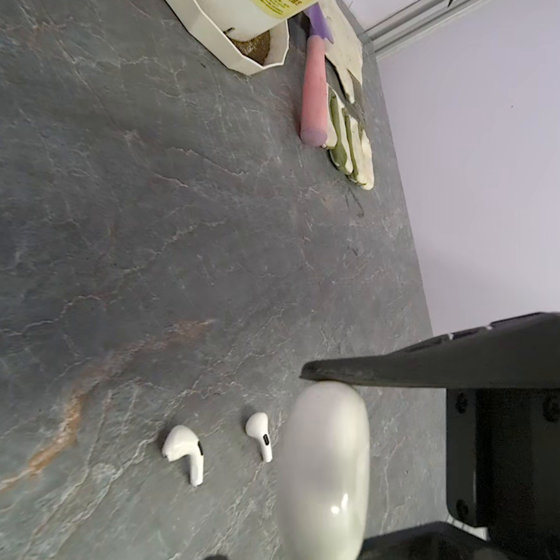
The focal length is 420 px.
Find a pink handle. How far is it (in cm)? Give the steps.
Pixel: (314, 112)
Edge pixels: (312, 145), (320, 36)
Span in pixels = sqrt((320 - 312)**2 + (145 - 36)**2) = 109 px
Physical span ~ 10.7 cm
Depth = focal length * physical span / span in pixels = 420 * 10.7 / 109 = 41.2 cm
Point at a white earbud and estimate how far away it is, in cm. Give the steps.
Pixel: (180, 444)
Edge pixels: (169, 434), (202, 469)
Span in pixels = sqrt((202 - 169)**2 + (469 - 434)**2) = 48 px
Physical span ~ 2.5 cm
Depth = focal length * physical span / span in pixels = 420 * 2.5 / 48 = 21.9 cm
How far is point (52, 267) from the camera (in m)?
0.179
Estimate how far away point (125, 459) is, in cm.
19.3
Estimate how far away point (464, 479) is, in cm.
14.7
